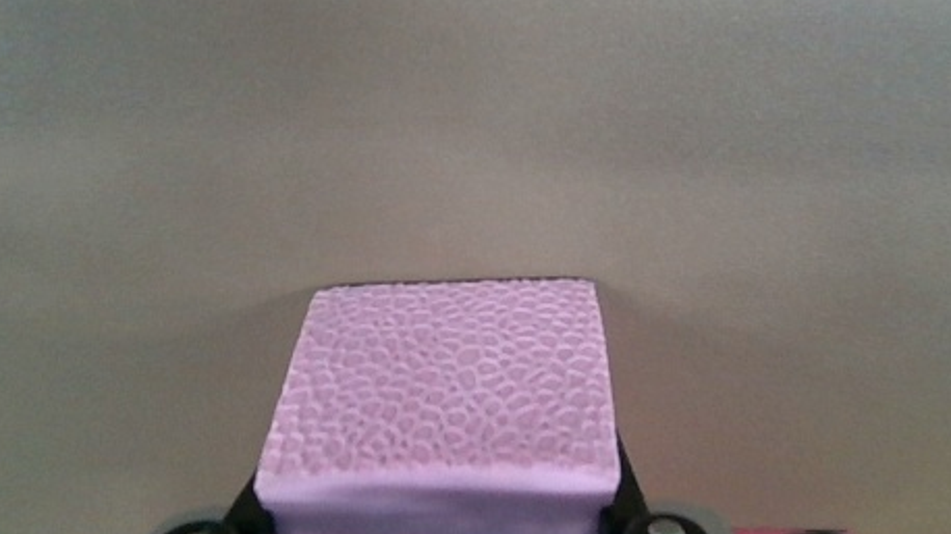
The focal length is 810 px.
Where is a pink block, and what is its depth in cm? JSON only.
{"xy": [437, 481], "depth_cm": 11.5}
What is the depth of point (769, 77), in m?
0.16
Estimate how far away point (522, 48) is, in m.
0.16
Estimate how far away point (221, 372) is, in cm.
18.6
